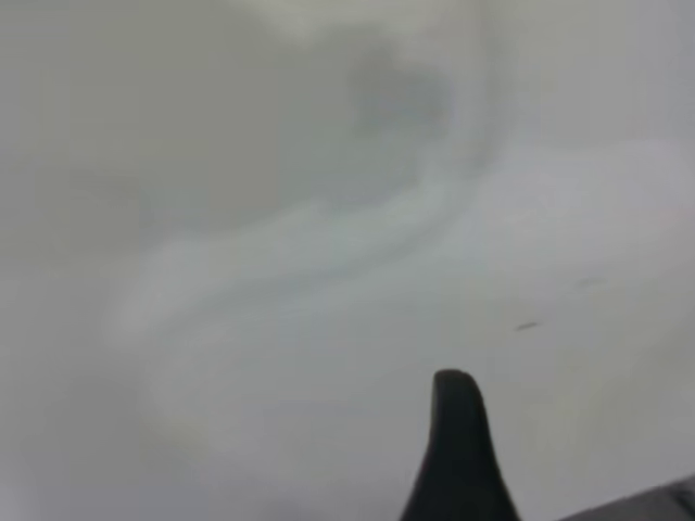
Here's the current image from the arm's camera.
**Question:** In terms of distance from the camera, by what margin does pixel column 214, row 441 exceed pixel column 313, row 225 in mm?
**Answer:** 36 millimetres.

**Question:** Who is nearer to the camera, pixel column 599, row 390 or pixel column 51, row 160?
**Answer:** Pixel column 51, row 160.

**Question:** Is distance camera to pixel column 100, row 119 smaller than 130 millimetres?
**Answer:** No.

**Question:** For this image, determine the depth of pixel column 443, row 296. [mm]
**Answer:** 248 millimetres.

